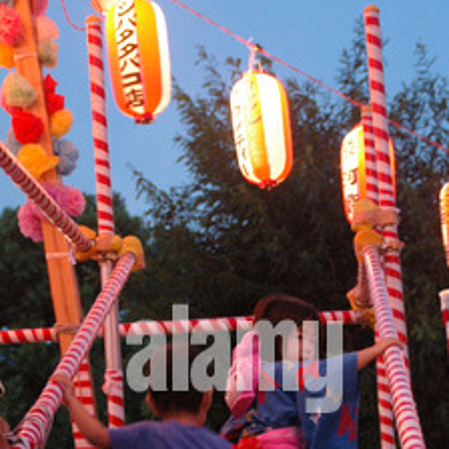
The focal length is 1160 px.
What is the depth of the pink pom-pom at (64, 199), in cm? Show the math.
Edge pixels: (48, 182), (80, 216)
True size ≈ 27.0 cm
Size in pixels = √((80 - 48)² + (216 - 182)²) = 47 px
Depth = focal length × true size / size in pixels = 1160 × 27.0 / 47 = 666.4 cm
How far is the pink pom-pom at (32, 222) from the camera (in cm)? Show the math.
Edge pixels: (30, 201), (29, 239)
True size ≈ 22.9 cm
Size in pixels = √((30 - 29)² + (239 - 201)²) = 38 px
Depth = focal length × true size / size in pixels = 1160 × 22.9 / 38 = 699.1 cm
